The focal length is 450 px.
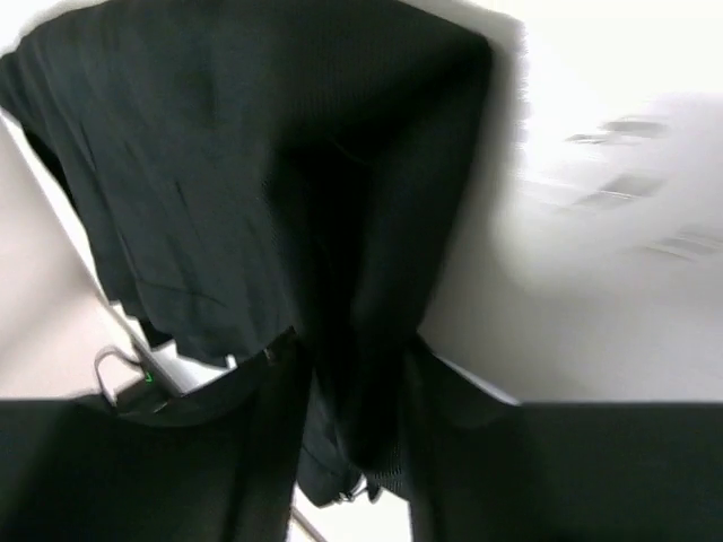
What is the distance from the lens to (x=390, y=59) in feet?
0.286

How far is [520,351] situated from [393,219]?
0.047 meters

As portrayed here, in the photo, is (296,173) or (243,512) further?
(296,173)

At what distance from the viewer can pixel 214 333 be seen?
9.53 inches

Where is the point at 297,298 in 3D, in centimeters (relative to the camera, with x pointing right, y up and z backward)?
(-2.0, -0.8, -12.2)

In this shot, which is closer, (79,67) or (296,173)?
(296,173)

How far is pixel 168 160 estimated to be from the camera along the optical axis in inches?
7.10

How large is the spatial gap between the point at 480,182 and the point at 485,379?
0.061m

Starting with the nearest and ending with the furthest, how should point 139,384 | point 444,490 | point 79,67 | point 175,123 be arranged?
point 444,490
point 175,123
point 79,67
point 139,384

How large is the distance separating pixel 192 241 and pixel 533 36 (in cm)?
17.0

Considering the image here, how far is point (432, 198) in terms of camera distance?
9.9 cm

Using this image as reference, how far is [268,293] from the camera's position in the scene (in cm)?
17.3

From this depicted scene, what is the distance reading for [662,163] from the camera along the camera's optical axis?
70mm

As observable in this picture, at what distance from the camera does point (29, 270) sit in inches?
29.89

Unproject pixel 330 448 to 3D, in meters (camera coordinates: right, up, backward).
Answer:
(-0.015, -0.065, -0.158)

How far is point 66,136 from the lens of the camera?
254 millimetres

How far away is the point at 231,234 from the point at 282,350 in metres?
0.078

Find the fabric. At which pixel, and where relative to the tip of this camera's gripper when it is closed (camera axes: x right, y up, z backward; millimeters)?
(249,148), offset (-27, 51, 29)
